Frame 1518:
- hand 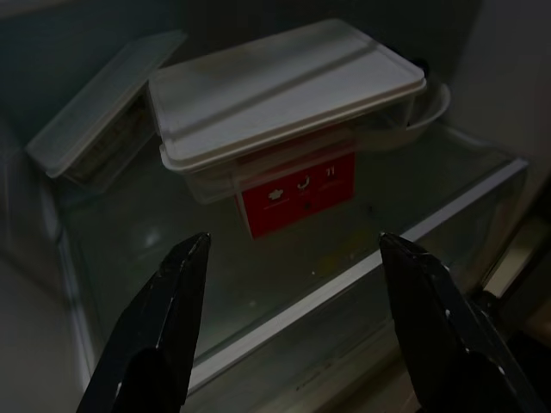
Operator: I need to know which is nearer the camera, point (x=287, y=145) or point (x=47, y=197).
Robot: point (x=287, y=145)
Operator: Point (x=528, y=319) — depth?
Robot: approx. 461 millimetres
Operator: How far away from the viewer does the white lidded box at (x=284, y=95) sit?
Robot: approx. 270 millimetres
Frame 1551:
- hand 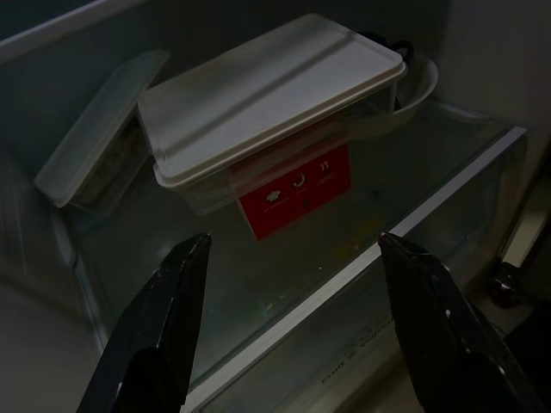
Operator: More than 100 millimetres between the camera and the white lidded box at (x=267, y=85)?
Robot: yes
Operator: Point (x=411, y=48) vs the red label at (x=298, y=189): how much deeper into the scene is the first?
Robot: approx. 67 millimetres
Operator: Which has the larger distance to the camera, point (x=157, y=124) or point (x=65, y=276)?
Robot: point (x=65, y=276)
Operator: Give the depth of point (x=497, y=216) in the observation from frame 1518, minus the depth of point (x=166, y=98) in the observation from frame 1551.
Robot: 117 millimetres
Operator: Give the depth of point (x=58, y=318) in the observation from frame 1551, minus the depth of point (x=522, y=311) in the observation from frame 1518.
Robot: -188 millimetres
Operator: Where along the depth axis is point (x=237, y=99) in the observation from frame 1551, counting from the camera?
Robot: approx. 282 millimetres
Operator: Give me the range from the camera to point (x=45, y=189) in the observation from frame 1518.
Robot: approx. 395 millimetres
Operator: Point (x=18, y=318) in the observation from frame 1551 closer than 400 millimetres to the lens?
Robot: yes
